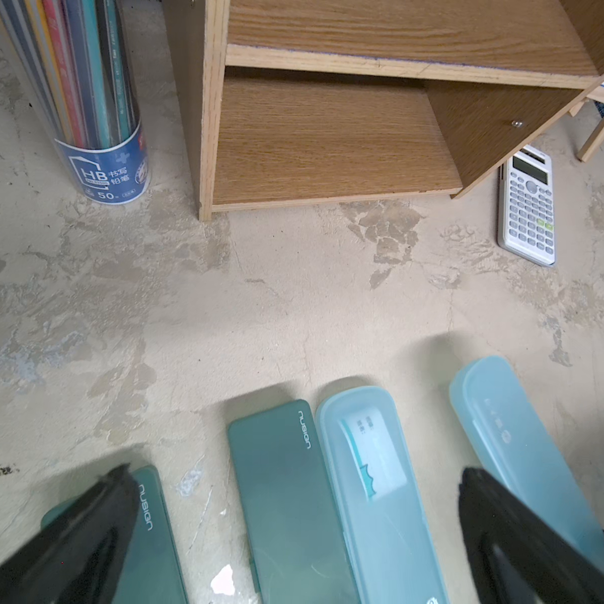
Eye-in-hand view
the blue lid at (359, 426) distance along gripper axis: 14.7 cm
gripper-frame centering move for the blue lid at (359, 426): right 4.9 cm and down 13.8 cm
